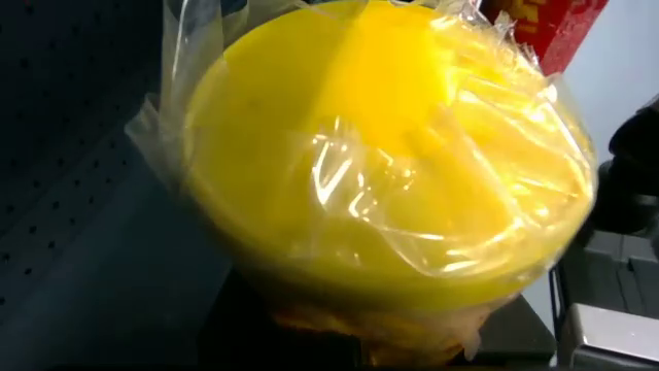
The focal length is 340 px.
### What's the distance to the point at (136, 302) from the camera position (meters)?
0.27 m

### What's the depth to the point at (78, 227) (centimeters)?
31 cm

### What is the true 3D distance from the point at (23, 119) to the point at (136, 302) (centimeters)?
16 cm

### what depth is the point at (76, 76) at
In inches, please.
11 in

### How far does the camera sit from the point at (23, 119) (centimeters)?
25 cm

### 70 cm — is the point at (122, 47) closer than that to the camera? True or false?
true

